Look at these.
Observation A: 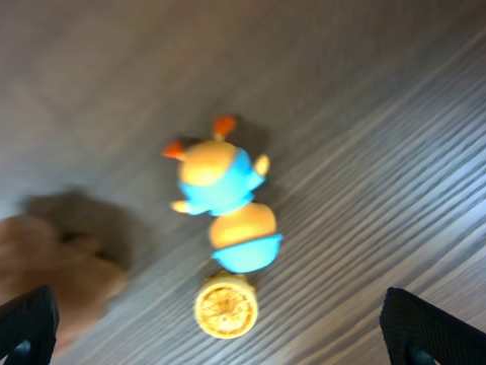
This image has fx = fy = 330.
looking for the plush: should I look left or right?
left
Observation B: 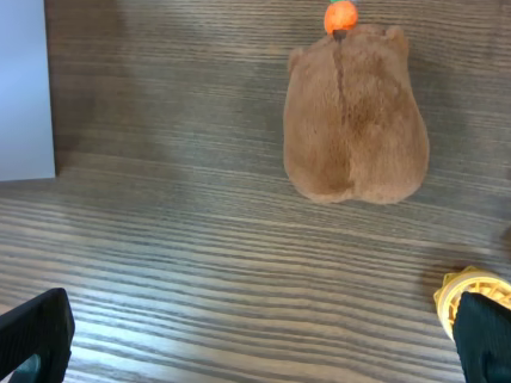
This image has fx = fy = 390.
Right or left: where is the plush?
right
